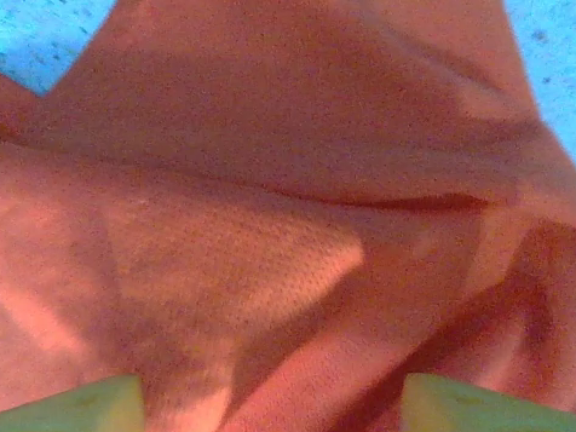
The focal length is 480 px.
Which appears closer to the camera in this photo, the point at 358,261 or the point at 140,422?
the point at 140,422

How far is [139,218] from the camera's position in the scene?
0.108 metres

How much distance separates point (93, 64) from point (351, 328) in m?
0.112

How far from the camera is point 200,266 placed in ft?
0.353

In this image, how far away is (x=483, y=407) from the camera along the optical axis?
76 millimetres

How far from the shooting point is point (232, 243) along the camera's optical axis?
0.108 metres

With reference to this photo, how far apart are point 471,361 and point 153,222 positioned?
0.286ft

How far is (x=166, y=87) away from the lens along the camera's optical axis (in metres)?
0.147

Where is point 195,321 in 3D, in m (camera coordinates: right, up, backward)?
(-0.021, -0.024, -0.107)

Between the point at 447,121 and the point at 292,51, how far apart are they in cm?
5.2

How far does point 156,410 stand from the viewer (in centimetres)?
10.6

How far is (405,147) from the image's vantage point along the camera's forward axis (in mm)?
133

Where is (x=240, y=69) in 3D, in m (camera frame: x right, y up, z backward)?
(-0.015, 0.046, -0.149)

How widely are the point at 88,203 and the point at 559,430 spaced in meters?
0.101

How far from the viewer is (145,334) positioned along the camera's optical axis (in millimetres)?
108

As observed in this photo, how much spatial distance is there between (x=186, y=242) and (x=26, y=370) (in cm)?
6.0

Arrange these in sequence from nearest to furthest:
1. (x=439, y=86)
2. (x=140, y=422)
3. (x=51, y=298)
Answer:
1. (x=140, y=422)
2. (x=51, y=298)
3. (x=439, y=86)

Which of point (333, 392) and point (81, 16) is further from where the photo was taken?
point (81, 16)

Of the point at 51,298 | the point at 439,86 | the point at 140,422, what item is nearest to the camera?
the point at 140,422

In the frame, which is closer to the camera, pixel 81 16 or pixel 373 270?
pixel 373 270

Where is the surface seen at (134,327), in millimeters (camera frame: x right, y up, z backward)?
(-36, -26, -108)

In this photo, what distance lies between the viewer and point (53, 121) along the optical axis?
0.472 ft

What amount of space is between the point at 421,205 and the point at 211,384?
0.068 metres
